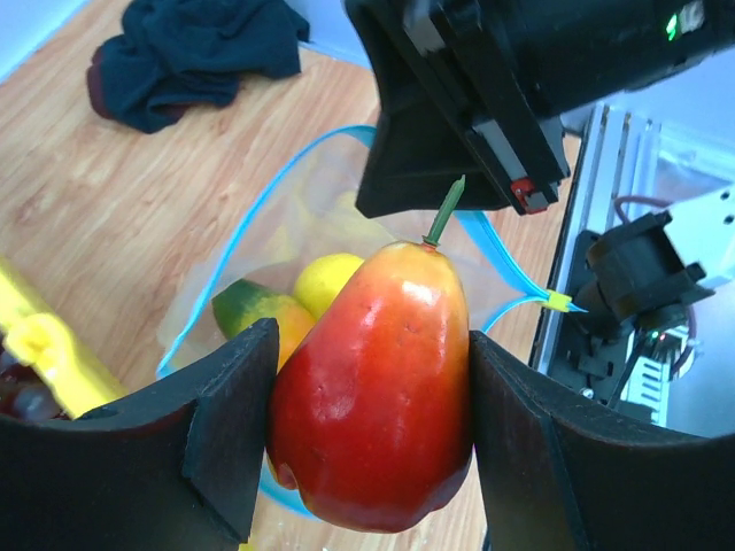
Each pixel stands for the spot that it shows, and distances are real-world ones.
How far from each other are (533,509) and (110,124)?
621 millimetres

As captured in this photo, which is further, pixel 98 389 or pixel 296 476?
pixel 98 389

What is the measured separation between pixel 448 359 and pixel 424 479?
30 mm

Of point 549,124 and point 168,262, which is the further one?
point 168,262

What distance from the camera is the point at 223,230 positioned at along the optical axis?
0.490 m

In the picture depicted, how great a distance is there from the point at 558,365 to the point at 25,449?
45.5cm

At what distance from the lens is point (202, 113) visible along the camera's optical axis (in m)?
0.557

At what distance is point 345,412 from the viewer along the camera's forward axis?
0.353 ft

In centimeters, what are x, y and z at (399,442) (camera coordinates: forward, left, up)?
(10.6, -0.6, -3.9)

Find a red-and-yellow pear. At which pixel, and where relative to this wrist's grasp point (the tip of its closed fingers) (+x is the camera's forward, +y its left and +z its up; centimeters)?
[373, 389], offset (-4.1, -0.1, -0.8)

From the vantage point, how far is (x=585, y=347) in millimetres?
447

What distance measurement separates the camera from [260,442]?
12.3cm

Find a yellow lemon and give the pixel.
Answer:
(327,281)

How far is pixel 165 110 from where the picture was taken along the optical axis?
53.6cm

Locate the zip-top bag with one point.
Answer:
(300, 212)

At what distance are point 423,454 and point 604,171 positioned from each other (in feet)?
1.834

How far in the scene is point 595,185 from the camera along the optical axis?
550 mm

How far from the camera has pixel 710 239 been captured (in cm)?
31.6

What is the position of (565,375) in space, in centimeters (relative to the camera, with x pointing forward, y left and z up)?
(43.5, -18.6, -9.4)

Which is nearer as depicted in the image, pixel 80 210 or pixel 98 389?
pixel 98 389
